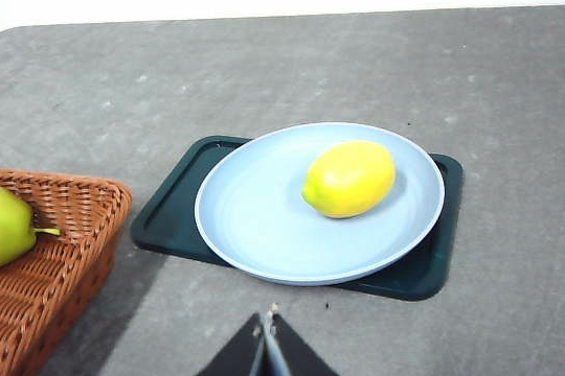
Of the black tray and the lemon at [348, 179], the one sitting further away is the black tray.
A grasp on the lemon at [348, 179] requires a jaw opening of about 7.3 centimetres.
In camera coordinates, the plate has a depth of 40.3 centimetres.
